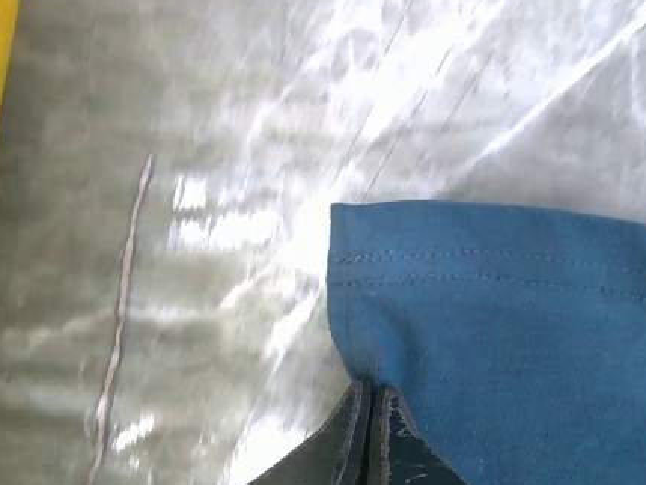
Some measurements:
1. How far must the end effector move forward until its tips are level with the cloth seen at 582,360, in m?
0.008 m
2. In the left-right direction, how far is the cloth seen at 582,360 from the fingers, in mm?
Right 52 mm
